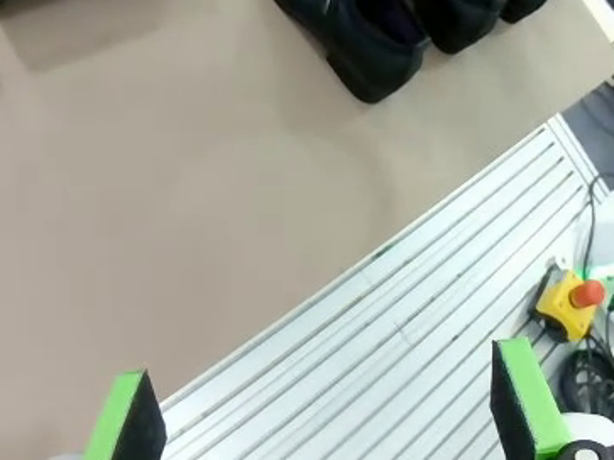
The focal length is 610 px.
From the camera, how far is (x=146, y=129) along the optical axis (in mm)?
545

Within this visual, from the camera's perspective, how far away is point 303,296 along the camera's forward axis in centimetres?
56.4

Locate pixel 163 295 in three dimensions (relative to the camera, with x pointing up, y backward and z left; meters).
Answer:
(-0.056, -0.510, 0.121)

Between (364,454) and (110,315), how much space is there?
362mm

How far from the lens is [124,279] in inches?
19.66

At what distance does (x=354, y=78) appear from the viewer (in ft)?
2.059

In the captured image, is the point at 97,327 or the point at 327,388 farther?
the point at 327,388

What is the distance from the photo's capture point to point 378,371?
28.68 inches

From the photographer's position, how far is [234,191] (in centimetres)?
56.7

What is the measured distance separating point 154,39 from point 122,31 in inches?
1.32

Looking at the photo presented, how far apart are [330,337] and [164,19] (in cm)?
40.2

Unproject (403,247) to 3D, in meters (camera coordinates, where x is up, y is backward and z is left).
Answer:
(-0.024, -0.796, -0.126)

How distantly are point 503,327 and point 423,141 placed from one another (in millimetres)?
313

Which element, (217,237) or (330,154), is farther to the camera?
(330,154)

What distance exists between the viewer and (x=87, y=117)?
0.524m

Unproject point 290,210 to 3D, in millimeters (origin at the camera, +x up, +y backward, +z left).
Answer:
(18, -585, 16)

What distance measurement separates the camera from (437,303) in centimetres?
79.2

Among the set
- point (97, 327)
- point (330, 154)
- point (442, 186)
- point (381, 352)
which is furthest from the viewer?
point (381, 352)

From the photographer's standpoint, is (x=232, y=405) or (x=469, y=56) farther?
(x=469, y=56)

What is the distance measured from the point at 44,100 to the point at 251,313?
0.877ft

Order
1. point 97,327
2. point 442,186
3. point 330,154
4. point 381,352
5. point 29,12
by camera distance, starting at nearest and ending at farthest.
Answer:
1. point 97,327
2. point 29,12
3. point 330,154
4. point 442,186
5. point 381,352

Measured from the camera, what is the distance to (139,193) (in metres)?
0.527

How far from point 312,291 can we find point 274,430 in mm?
191
